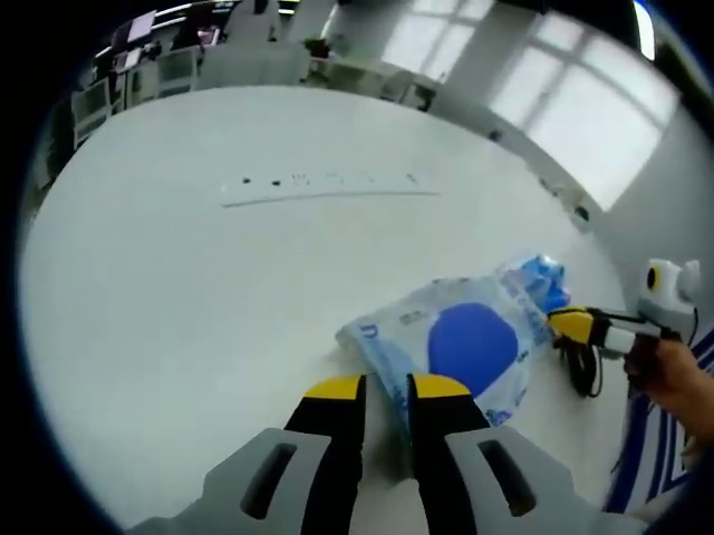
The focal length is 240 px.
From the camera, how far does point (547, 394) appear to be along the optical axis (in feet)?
0.62

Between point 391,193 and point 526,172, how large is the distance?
3.590 feet

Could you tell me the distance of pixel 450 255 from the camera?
25.6 centimetres

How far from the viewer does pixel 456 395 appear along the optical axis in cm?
8.3

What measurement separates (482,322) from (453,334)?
3.9 cm

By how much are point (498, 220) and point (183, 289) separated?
447mm

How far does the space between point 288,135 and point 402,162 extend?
19.3cm

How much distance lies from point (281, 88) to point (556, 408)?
901mm

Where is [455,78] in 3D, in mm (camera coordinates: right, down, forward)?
(904, -2375, 2025)

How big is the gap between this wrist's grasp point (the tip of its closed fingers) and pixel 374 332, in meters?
0.03

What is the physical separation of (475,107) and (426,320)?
174.9 centimetres

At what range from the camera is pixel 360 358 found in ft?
0.50

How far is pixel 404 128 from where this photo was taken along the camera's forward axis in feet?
1.73

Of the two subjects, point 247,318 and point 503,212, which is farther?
point 503,212

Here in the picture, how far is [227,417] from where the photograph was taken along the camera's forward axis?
3.79 inches

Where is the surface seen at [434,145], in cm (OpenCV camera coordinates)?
(13.4, -32.4, 52.0)

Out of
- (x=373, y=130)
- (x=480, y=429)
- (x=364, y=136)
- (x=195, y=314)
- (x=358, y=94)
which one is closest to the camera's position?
(x=480, y=429)

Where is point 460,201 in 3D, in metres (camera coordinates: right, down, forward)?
(0.129, -0.120, 0.358)

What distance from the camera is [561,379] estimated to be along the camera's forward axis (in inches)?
8.25

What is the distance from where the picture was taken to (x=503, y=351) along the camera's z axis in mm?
186

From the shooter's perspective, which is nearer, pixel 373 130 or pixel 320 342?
pixel 320 342

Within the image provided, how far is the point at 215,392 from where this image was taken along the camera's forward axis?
101 millimetres

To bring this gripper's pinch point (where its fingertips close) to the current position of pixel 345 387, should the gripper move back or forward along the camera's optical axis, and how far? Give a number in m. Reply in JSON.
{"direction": "back", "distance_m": 0.031}

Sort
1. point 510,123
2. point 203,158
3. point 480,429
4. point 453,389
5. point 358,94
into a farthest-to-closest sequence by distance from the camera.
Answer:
1. point 358,94
2. point 510,123
3. point 203,158
4. point 453,389
5. point 480,429

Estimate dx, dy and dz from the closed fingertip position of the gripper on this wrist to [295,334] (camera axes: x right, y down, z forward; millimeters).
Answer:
(-54, -11, 21)

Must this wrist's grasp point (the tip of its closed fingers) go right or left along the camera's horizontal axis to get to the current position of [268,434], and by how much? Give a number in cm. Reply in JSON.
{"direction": "left", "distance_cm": 3.3}

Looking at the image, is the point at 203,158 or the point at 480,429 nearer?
the point at 480,429
